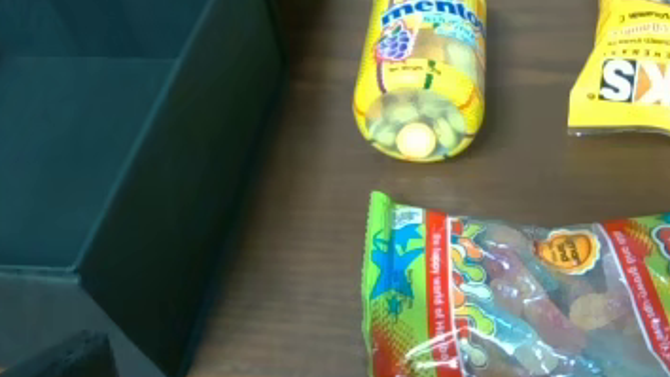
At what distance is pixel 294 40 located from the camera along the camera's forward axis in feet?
1.159

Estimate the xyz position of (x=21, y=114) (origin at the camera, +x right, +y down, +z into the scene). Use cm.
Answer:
(-16.5, -4.0, 34.4)

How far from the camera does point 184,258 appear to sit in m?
0.238

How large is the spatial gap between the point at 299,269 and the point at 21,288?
0.105 meters

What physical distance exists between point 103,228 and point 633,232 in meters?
0.188

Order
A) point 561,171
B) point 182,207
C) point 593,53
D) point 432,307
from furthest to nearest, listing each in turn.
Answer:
1. point 593,53
2. point 561,171
3. point 182,207
4. point 432,307

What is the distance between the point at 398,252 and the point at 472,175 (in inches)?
2.58

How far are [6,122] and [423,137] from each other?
224 mm

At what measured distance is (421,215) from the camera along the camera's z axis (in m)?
0.242

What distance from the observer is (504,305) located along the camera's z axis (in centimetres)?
21.1

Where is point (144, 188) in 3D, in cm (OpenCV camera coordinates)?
(-6.1, 0.0, 20.9)

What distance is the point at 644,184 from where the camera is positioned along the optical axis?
257 millimetres

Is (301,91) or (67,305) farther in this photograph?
(301,91)

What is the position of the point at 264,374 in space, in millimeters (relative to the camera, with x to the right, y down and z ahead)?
(-25, 68, 234)

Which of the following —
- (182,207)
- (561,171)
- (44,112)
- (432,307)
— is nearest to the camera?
(432,307)

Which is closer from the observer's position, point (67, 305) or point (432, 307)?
point (67, 305)

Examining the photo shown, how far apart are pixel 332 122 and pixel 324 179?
3.6 cm

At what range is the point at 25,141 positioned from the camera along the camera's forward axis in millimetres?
332

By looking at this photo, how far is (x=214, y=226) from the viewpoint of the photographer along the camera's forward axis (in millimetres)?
262

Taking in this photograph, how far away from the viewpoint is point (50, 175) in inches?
12.35

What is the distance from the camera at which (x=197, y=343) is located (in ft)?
0.808
